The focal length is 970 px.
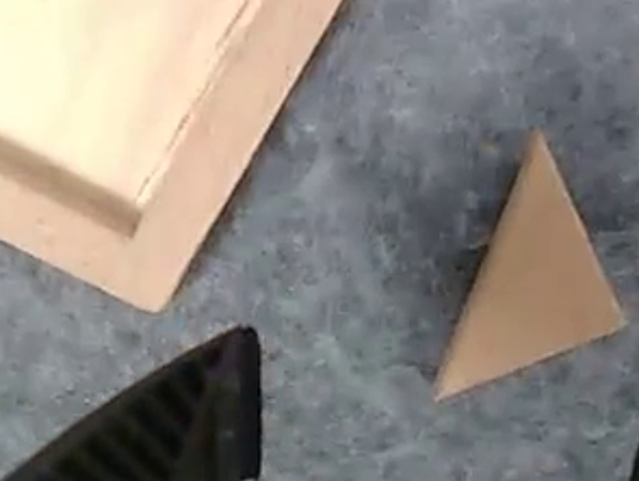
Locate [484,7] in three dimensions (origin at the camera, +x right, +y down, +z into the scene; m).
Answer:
(0.027, -0.038, 0.158)

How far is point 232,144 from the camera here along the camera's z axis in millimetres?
151

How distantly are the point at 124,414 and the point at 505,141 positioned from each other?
3.34 inches

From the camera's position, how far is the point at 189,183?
153 mm

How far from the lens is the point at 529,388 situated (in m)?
0.18

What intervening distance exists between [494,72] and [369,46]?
2.2 cm

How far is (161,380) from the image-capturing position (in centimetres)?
11.5

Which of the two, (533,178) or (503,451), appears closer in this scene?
(533,178)

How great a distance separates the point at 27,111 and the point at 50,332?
0.126 ft

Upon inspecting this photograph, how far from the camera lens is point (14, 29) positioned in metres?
0.15

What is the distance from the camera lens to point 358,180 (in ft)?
0.54

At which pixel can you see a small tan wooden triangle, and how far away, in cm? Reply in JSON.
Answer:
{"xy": [529, 278], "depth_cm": 16.2}

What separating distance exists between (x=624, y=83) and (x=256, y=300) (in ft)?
0.24

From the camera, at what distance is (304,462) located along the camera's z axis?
0.585 feet

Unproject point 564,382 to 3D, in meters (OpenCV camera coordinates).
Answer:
(0.044, 0.026, 0.178)

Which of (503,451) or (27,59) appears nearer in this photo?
(27,59)

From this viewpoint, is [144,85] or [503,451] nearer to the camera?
[144,85]

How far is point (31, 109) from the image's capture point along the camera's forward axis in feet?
0.51
